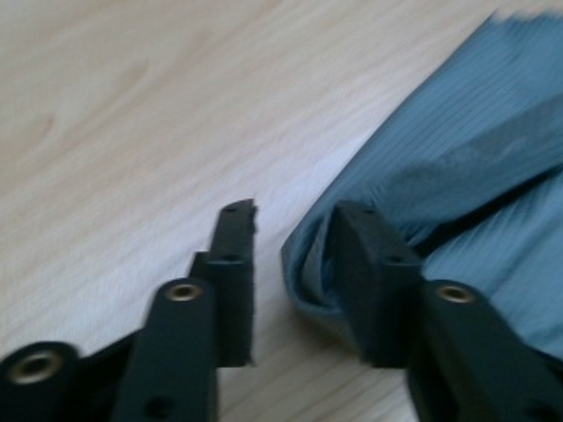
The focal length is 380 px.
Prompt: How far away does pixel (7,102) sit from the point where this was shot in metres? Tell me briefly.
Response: About 0.175 metres.

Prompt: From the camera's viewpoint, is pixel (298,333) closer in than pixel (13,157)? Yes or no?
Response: yes

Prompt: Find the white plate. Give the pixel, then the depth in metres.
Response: I don't see any white plate in this image.

